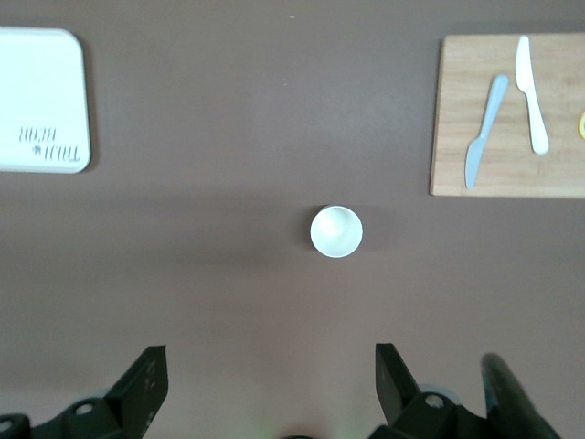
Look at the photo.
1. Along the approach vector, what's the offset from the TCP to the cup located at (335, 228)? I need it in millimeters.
402 mm.
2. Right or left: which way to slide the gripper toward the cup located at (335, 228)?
Right.
